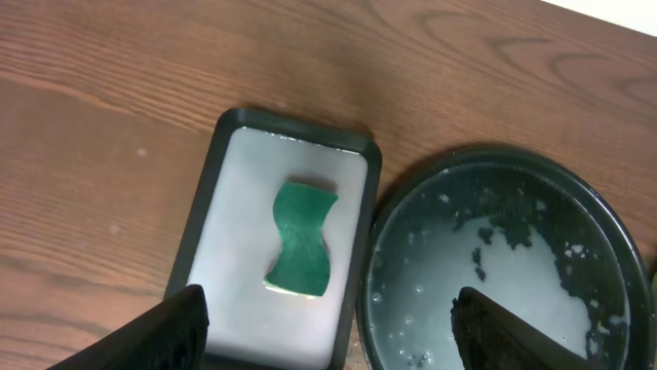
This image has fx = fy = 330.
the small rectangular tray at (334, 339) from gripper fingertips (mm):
297
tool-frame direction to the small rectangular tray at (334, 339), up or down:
down
